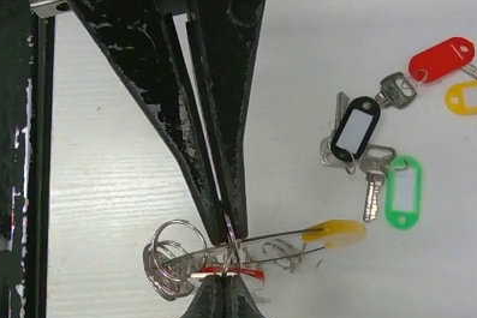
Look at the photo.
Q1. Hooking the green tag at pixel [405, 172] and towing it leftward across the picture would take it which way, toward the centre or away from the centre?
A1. toward the centre

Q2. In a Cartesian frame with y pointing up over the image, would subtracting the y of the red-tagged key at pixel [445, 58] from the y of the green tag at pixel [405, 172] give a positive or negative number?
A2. negative

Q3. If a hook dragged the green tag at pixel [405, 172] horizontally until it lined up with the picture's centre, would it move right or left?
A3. left

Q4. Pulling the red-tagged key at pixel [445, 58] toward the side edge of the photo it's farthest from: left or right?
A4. left

